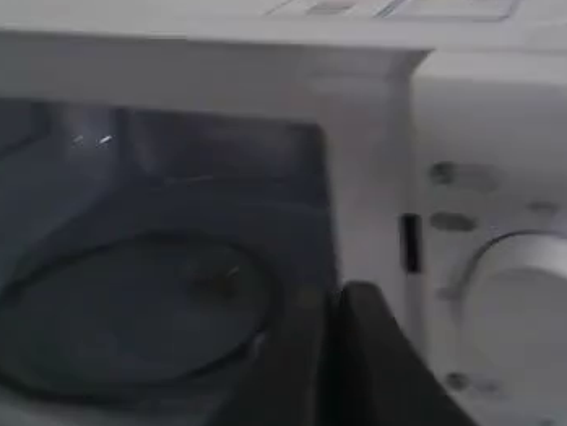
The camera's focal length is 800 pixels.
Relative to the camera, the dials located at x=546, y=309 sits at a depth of 8.7 in.
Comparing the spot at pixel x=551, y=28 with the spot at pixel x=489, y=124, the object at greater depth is the spot at pixel x=551, y=28.
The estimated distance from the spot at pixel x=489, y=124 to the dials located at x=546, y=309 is 2.1 in.
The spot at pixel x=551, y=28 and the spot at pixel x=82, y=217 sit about 17.5 in from each other.
